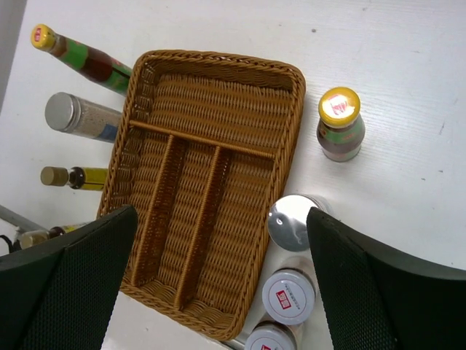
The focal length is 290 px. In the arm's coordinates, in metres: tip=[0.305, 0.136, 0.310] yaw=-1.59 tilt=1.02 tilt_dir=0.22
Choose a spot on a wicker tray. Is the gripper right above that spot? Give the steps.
Wicker tray: at (206, 142)
Spot straight below the gripper: (281, 208)
Offset right in the image ≈ -0.129 m
Offset up in the image ≈ 0.095 m
Image right, in the arm's axes = (cos(yaw), sin(yaw)) = (cos(-1.59), sin(-1.59)) = (-0.019, -1.000)
Image up, in the arm's axes = (-sin(yaw), cos(yaw)) = (1.000, -0.019)
Move = offset right × image right + offset up × image up = -0.129 × (-0.019, -1.000) + 0.095 × (1.000, -0.019) = (0.097, 0.127) m
New position = tip + move = (0.305, 0.136) + (0.097, 0.127) = (0.402, 0.263) m
Distance to move = √(0.097² + 0.127²) = 0.160 m
Lined up (within 0.02 m)? 0.160 ≥ 0.02, so no
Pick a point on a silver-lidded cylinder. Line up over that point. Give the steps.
Silver-lidded cylinder: at (70, 114)
Spot straight below the gripper: (281, 208)
Offset right in the image ≈ -0.304 m
Offset up in the image ≈ 0.130 m
Image right, in the arm's axes = (cos(yaw), sin(yaw)) = (cos(-1.59), sin(-1.59)) = (-0.019, -1.000)
Image up, in the arm's axes = (-sin(yaw), cos(yaw)) = (1.000, -0.019)
Move = offset right × image right + offset up × image up = -0.304 × (-0.019, -1.000) + 0.130 × (1.000, -0.019) = (0.136, 0.302) m
New position = tip + move = (0.305, 0.136) + (0.136, 0.302) = (0.441, 0.438) m
Distance to move = √(0.136² + 0.302²) = 0.331 m
Already lined up (within 0.02 m)? 0.331 ≥ 0.02, so no
